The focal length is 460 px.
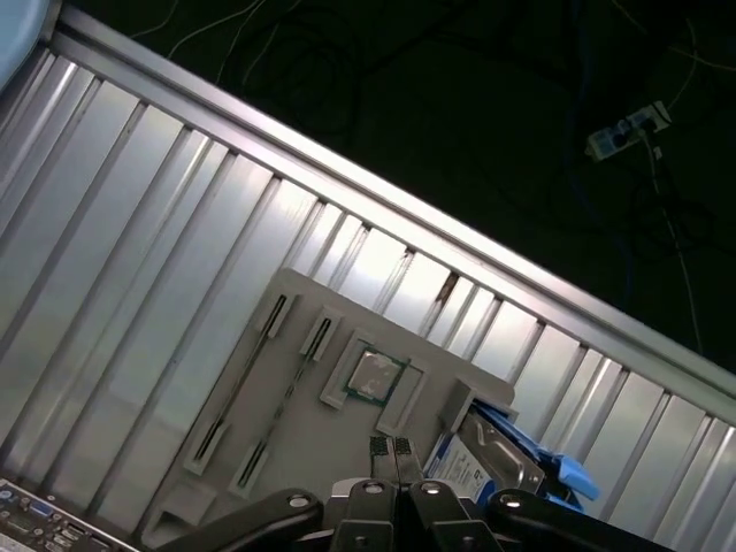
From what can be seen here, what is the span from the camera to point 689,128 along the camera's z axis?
123.7 centimetres

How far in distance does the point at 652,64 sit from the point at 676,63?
6.8 cm

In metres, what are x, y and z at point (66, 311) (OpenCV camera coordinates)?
(-0.233, 0.022, 0.347)

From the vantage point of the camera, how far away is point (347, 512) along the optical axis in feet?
0.340

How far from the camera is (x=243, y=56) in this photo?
1202 millimetres

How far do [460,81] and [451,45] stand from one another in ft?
0.329

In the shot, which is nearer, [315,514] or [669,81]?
[315,514]

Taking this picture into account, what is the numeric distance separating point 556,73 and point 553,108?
9.8 cm

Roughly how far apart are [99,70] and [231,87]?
0.927 metres

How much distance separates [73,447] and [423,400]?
0.893 ft

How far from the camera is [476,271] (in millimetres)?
364

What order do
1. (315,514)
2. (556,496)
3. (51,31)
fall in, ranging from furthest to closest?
(51,31), (556,496), (315,514)

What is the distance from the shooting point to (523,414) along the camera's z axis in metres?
0.363

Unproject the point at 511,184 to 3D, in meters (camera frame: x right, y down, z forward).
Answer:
(0.383, -0.261, 1.216)

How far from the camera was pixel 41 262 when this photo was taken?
34.6cm

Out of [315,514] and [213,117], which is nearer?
[315,514]

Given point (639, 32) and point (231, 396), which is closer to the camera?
point (231, 396)

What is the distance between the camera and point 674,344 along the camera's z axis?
0.366 m

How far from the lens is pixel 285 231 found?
1.172 feet

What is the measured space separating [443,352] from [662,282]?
3.796 ft

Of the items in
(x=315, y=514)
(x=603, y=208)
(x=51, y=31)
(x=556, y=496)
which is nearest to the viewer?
(x=315, y=514)

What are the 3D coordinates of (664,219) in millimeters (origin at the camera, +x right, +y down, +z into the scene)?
(811, -173, 1234)

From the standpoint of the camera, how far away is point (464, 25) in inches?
47.88
